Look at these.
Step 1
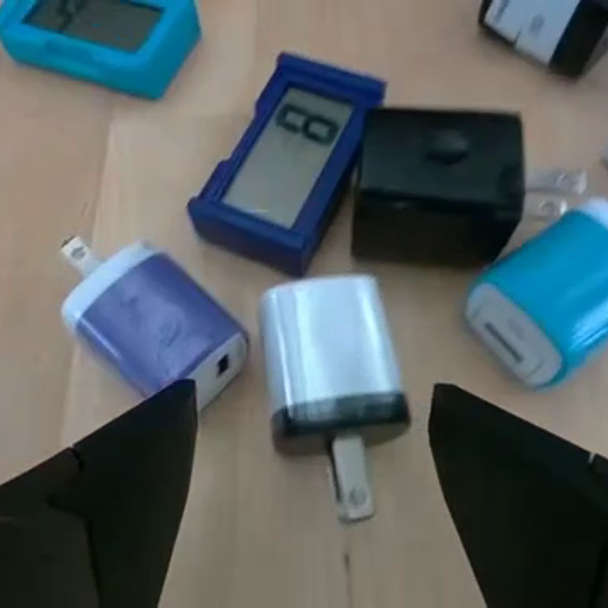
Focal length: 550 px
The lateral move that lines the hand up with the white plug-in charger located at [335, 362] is 0.6 centimetres right.
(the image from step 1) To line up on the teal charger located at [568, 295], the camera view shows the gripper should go up.
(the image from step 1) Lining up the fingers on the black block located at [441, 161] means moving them 3.3 centimetres right and 4.4 centimetres up.
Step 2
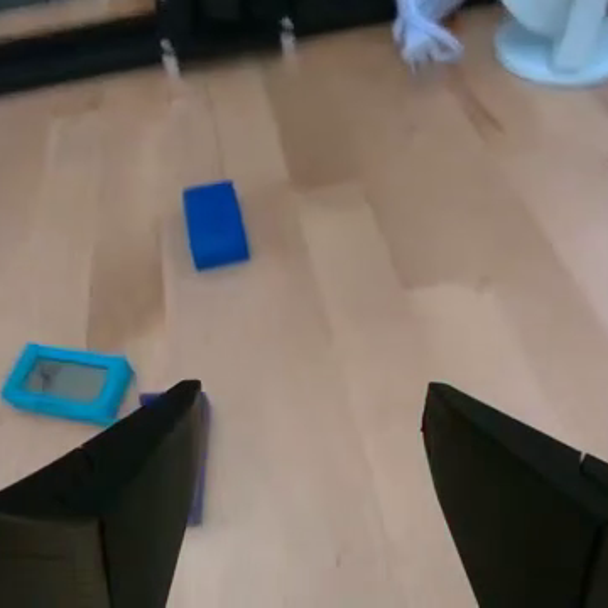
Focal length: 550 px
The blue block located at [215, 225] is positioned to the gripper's left.
